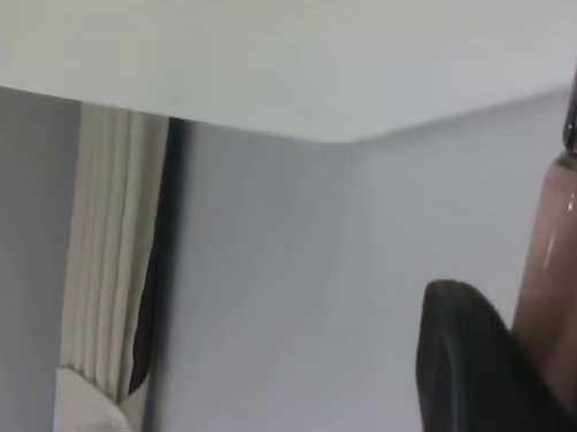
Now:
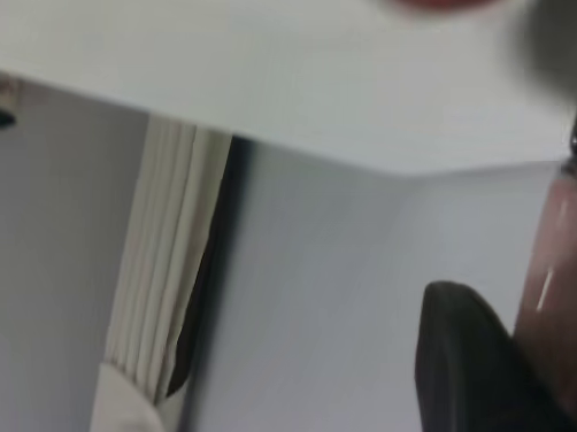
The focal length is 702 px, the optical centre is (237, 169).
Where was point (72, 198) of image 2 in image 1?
[8, 208]
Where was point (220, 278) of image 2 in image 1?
[170, 270]
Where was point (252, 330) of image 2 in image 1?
[208, 316]
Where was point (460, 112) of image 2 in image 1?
[396, 67]
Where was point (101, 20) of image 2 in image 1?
[33, 3]
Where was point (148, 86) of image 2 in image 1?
[85, 73]
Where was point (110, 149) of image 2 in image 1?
[42, 155]
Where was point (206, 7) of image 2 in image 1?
out of view
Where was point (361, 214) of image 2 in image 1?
[305, 186]
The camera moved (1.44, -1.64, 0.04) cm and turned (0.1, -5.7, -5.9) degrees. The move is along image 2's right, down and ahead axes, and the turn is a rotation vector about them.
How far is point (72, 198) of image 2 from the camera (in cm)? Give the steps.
In image 1: (8, 208)
Lens distortion: small
Corrected for the turn = (8, 208) rotated by (-0.1, 5.7, 5.9) degrees = (80, 189)
Shift in y = 189 − 198 = -9 px, too small to triangulate
Estimated depth ≈ 131.9 cm
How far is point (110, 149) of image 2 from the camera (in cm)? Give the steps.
In image 1: (42, 155)
Lens distortion: small
Corrected for the turn = (42, 155) rotated by (-0.1, 5.7, 5.9) degrees = (118, 141)
Shift in x = 118 − 110 = 8 px, too small to triangulate
Estimated depth ≈ 134.1 cm
